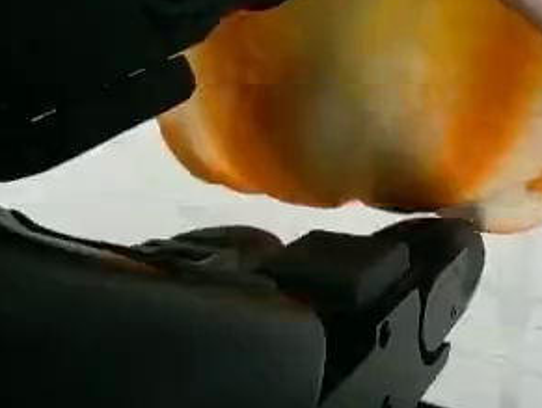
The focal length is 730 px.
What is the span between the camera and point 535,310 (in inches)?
11.50

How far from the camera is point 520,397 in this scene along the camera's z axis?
398 mm

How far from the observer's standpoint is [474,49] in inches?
5.57

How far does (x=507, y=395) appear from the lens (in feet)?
1.32
